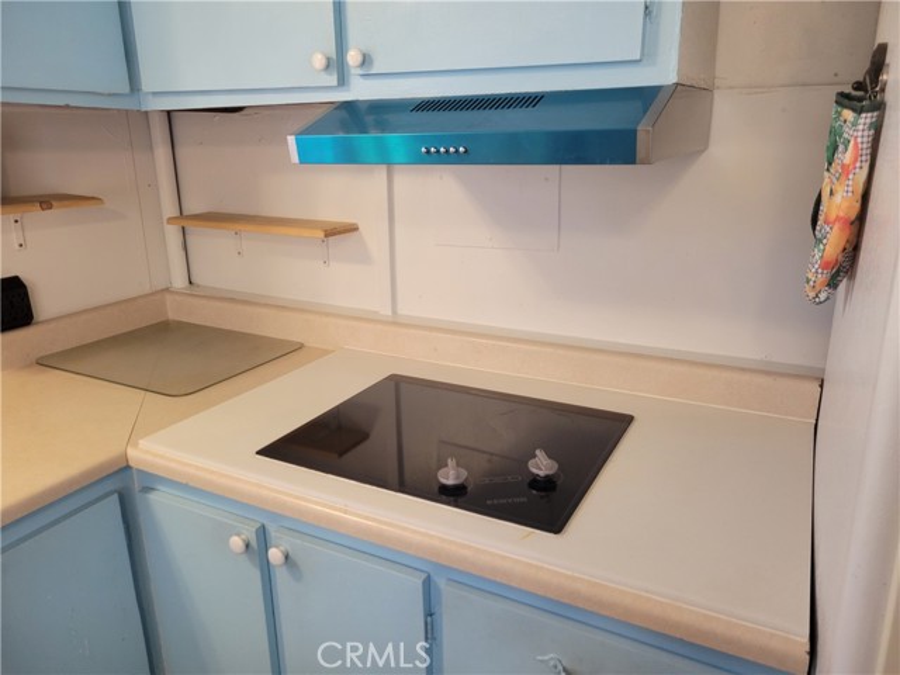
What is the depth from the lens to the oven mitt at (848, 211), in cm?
87.9
